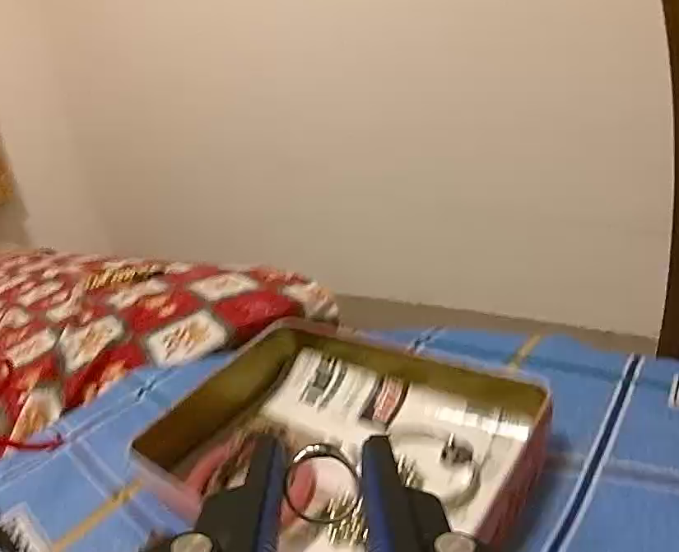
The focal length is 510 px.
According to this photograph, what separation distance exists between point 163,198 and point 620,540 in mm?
2048

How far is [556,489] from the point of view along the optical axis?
0.769 ft

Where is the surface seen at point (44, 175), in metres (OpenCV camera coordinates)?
(-1.413, -0.515, 2.106)

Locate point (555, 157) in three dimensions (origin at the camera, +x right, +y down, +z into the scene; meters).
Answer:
(0.538, -0.303, 1.158)

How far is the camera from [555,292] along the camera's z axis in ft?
4.291

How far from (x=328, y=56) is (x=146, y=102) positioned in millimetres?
847

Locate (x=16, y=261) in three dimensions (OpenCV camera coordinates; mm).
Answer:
(-898, -59, 1199)

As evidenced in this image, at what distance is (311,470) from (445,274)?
48.74 inches

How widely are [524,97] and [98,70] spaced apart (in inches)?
67.37

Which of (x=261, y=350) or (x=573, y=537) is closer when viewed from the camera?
(x=573, y=537)

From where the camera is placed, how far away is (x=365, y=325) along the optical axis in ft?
5.638

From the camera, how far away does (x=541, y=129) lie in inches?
45.04

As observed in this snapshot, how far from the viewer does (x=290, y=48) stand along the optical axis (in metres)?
1.404

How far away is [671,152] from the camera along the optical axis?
0.985 meters

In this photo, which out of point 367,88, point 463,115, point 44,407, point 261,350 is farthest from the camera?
point 367,88

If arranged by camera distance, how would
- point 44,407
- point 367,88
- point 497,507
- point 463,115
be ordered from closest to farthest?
point 497,507 < point 44,407 < point 463,115 < point 367,88

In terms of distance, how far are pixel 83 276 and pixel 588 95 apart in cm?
115.0

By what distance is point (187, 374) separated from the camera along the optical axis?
1.285 feet

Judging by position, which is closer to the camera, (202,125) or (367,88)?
(367,88)

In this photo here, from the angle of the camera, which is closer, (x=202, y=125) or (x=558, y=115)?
(x=558, y=115)

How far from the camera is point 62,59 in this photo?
1963 millimetres

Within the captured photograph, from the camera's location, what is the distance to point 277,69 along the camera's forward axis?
145.7cm

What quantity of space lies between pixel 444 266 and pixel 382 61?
2.012 feet
